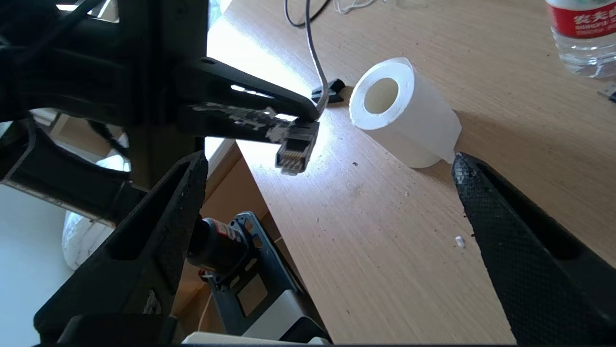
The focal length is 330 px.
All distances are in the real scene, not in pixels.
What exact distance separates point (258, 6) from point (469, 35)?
23.81 inches

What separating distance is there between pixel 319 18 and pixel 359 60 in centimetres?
17.3

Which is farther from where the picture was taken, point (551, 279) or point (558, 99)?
point (558, 99)

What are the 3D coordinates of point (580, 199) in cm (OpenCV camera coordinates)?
(21.1, 2.0, 25.1)

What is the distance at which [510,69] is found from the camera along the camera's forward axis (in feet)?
1.048

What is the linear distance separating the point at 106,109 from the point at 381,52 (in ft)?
1.231

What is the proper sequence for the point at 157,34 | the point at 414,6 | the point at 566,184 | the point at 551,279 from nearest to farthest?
the point at 551,279, the point at 157,34, the point at 566,184, the point at 414,6

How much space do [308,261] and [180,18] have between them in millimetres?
326

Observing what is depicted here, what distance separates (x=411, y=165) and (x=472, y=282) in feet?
0.422

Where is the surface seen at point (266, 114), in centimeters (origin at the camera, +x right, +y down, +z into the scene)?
(-2.1, -3.0, 16.5)

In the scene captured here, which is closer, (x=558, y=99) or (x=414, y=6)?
(x=558, y=99)

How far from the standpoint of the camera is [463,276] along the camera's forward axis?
288mm

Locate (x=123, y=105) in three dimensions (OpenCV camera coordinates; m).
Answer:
(-0.098, -0.036, 0.170)

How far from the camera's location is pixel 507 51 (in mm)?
328

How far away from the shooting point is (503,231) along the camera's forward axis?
8.6 centimetres

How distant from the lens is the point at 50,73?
0.171 metres

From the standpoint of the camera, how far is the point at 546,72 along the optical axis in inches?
11.65

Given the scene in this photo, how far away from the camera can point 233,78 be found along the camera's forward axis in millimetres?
164

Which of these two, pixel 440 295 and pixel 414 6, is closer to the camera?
pixel 440 295

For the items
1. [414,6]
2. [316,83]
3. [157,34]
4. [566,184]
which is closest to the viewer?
[157,34]

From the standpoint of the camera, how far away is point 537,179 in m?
0.275

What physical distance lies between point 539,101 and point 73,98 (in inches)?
14.14

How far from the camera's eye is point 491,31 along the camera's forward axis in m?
0.347
